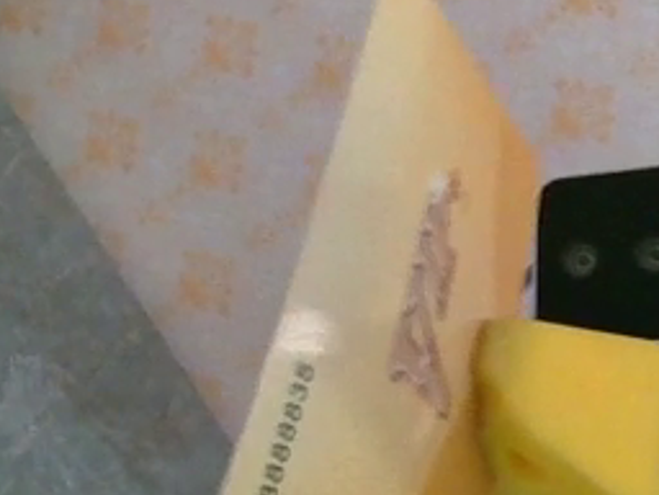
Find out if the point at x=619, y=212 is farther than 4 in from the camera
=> Yes
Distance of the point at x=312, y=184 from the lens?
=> 30.9 in
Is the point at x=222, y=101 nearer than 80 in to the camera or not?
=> Yes
